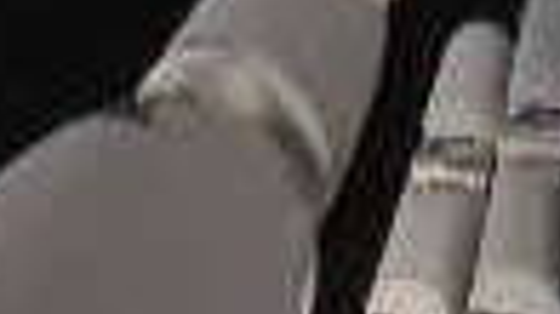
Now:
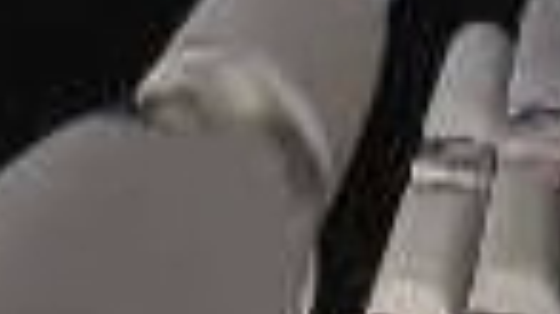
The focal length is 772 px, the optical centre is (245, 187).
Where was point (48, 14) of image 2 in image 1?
out of view
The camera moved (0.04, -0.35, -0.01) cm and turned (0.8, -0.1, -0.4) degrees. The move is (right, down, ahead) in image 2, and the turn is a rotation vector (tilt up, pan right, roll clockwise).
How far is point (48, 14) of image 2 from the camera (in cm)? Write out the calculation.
Match in image 1: out of view, so can't triangulate
Estimated depth ~ 68.0 cm
